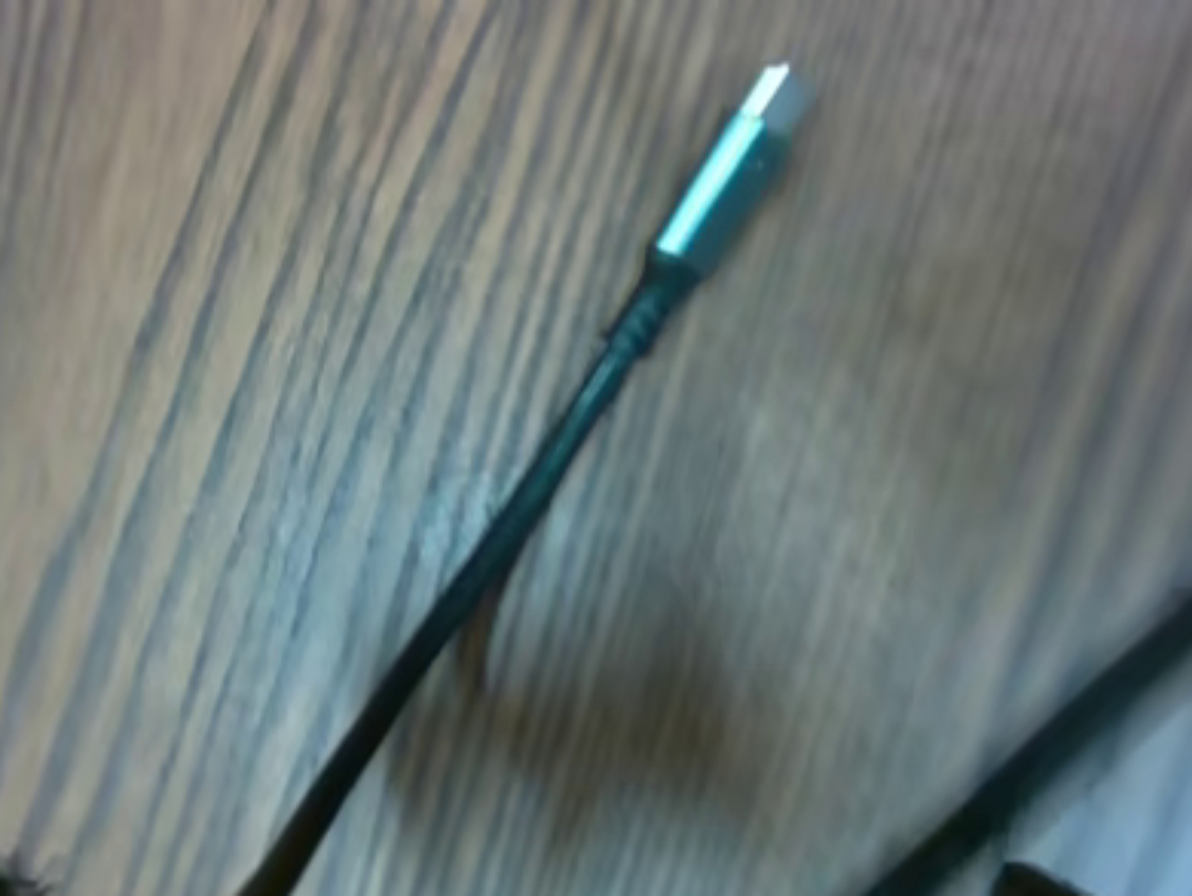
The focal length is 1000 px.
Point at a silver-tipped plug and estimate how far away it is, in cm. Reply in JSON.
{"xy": [744, 166], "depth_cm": 14.3}
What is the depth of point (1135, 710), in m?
0.135
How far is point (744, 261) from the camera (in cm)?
14.5
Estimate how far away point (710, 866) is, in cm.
15.0
